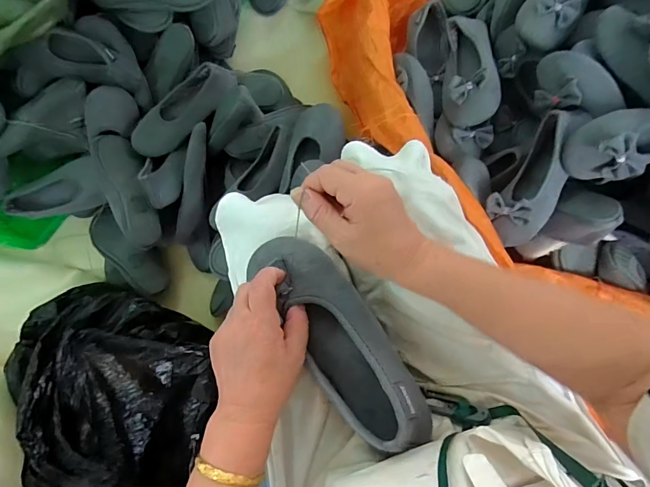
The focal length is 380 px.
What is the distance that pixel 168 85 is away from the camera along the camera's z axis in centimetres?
80.5

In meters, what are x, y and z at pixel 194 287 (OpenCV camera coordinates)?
(-0.292, 0.098, 0.858)

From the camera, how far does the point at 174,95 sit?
0.768 m

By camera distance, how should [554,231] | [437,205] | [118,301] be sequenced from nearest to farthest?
[437,205], [554,231], [118,301]

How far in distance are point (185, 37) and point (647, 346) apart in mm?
865

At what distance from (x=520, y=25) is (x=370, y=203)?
23.90 inches

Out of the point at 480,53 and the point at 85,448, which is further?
the point at 480,53

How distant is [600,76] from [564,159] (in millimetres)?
138

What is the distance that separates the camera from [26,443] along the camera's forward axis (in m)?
0.534

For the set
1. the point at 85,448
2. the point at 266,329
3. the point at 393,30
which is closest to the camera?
the point at 266,329

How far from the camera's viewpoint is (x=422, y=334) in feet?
1.322

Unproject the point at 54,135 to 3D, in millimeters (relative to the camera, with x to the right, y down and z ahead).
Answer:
(-547, -218, 773)

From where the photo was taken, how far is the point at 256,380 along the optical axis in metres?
0.321

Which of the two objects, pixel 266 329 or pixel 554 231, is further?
pixel 554 231

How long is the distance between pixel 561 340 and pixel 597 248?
0.478 m

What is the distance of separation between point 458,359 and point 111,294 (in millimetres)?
634

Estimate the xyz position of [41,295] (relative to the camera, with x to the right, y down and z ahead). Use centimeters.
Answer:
(-62.3, 11.4, 84.1)

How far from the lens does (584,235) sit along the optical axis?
0.618 metres

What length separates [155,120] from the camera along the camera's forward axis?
76.6cm

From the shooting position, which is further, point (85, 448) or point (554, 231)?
point (554, 231)

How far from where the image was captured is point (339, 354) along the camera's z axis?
0.386 metres

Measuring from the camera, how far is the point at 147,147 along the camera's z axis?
0.766 m

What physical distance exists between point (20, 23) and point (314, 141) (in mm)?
558
